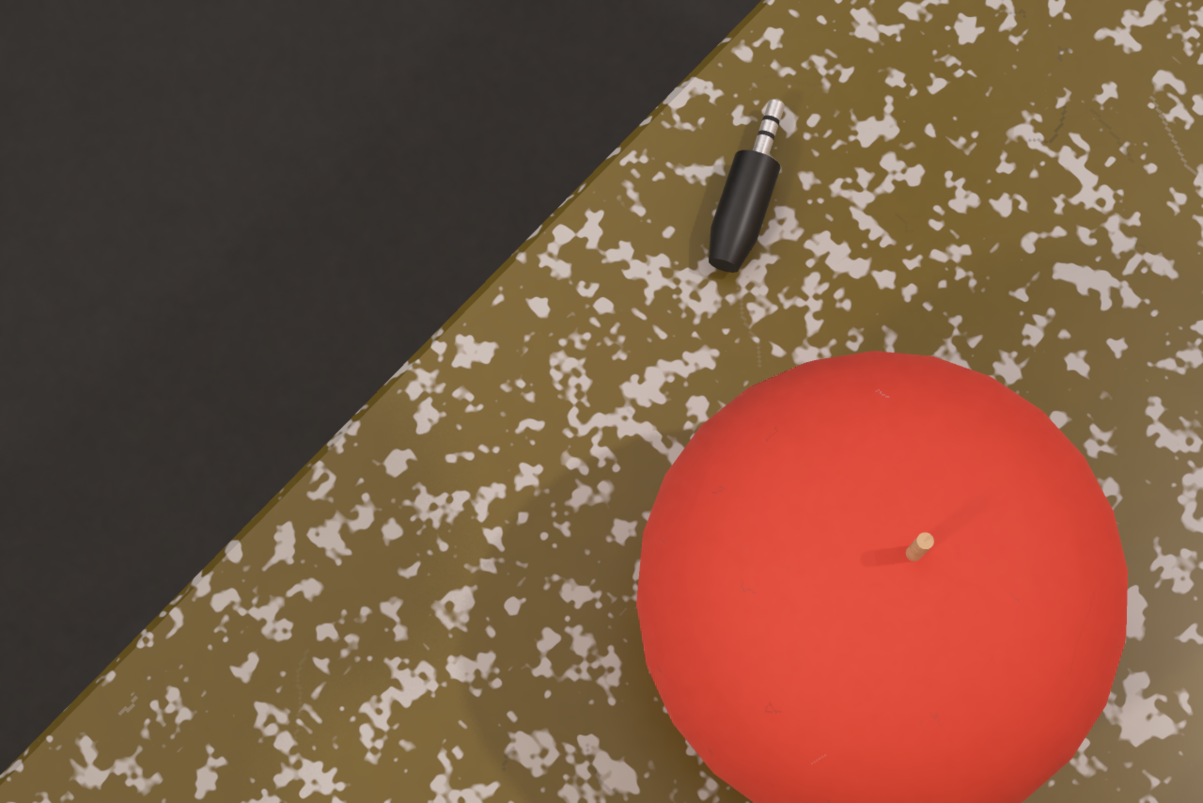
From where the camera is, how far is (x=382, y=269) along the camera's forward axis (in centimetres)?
132.4

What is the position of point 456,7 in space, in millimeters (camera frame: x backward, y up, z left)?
(-1380, 307, 113)

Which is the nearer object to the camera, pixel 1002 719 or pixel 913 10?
pixel 1002 719

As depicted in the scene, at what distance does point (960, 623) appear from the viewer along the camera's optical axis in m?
0.267

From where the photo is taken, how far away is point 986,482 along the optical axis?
0.897ft

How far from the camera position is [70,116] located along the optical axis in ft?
4.456

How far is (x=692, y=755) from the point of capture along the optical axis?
33.6 centimetres

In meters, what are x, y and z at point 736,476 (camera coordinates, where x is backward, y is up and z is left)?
(-0.282, -0.012, -0.022)

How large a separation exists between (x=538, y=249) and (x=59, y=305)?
40.67 inches

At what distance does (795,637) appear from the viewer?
270 millimetres

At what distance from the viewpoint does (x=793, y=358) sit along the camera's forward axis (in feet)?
1.170

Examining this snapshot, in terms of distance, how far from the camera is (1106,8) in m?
0.376

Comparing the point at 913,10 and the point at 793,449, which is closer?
the point at 793,449

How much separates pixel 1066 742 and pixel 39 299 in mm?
1157

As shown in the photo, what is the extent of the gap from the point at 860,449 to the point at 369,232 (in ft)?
3.564

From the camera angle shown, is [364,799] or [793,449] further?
[364,799]

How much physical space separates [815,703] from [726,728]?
18 mm

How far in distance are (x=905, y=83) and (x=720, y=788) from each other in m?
0.151

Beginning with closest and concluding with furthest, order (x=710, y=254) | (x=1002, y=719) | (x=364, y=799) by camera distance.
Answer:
(x=1002, y=719) < (x=364, y=799) < (x=710, y=254)

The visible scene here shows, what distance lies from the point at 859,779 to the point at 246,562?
0.134m

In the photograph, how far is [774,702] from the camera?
273 mm

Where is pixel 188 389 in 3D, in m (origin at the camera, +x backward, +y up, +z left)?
(-1.301, 0.009, 0.304)

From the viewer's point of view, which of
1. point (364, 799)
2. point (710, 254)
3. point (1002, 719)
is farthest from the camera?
point (710, 254)
